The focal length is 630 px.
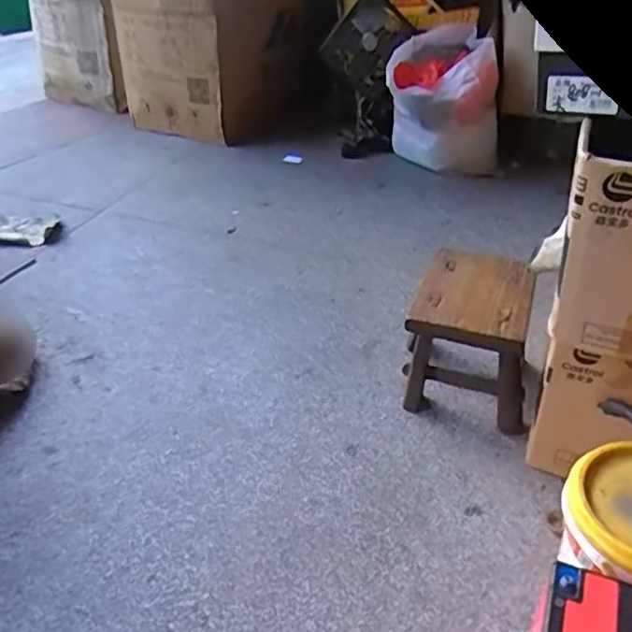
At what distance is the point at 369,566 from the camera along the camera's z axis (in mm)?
790

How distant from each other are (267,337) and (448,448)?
15.49 inches

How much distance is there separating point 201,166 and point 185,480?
117.9 centimetres

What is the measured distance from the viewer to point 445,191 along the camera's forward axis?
5.515 ft

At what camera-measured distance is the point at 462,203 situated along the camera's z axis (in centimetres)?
162.5

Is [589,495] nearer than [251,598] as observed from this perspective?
Yes

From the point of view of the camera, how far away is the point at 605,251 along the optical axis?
663mm

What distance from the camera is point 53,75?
2352mm

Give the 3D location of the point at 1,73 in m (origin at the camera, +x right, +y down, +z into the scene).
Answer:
(-1.213, -0.935, 2.435)

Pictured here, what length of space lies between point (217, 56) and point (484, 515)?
5.011 feet

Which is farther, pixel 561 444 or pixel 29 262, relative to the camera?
pixel 29 262

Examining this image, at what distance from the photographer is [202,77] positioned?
190.7cm

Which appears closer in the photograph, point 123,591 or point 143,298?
point 123,591

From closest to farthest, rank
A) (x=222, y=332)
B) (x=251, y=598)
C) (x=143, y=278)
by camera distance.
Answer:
(x=251, y=598) → (x=222, y=332) → (x=143, y=278)

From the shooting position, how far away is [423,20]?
1.714m

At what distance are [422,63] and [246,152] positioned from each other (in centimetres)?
58.6

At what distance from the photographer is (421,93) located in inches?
63.53

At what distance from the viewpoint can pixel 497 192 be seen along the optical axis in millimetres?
1715

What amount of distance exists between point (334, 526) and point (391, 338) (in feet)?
1.393

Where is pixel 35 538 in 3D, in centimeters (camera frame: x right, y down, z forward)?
(-36.3, 28.7, 81.6)

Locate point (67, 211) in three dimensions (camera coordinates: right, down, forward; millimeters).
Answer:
(-617, -259, 1571)

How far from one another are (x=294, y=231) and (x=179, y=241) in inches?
10.50

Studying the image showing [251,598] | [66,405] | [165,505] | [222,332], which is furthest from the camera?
[222,332]
